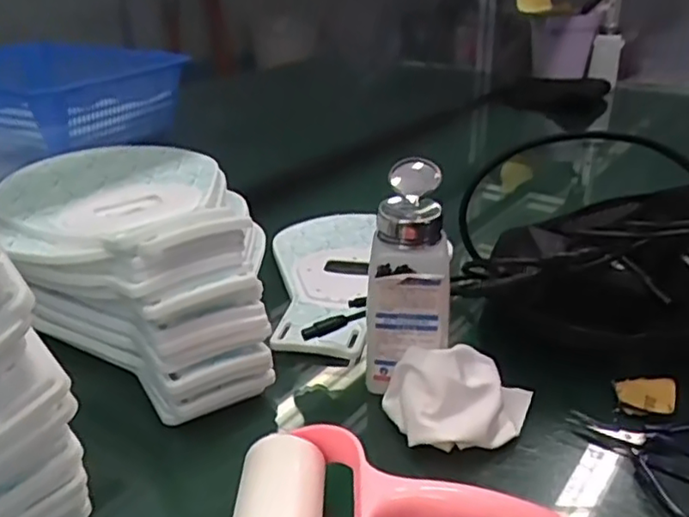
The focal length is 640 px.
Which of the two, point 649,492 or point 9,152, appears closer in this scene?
point 649,492

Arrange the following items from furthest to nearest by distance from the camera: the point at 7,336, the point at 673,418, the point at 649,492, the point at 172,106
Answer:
the point at 172,106 > the point at 673,418 > the point at 649,492 > the point at 7,336

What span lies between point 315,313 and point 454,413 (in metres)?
0.164

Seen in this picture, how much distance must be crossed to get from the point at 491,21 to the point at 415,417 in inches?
46.28

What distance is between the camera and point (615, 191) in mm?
1442

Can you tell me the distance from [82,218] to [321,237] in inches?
9.66

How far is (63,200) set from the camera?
48.1 cm

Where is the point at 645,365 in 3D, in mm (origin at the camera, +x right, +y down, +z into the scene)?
(209, 74, 441)

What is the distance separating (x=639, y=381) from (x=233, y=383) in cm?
26.9

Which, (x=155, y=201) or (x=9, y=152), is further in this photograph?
(x=9, y=152)

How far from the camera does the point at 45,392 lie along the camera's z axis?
27.3cm

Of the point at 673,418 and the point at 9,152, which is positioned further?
the point at 9,152

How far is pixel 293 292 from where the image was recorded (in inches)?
21.20

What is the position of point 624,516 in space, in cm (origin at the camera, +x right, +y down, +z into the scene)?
(15.1, 13.9, 34.3)

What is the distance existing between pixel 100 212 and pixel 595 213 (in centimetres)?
40.2

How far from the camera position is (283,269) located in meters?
0.579

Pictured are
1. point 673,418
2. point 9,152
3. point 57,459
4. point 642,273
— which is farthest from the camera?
point 9,152

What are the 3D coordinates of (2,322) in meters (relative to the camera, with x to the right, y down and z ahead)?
(-0.131, 0.024, 0.243)

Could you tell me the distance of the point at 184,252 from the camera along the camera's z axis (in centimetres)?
35.9

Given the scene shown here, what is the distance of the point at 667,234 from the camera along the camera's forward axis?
44.9cm

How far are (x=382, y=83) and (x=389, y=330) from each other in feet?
2.986

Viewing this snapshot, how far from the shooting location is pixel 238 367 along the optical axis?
403mm

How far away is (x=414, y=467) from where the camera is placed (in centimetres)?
37.1
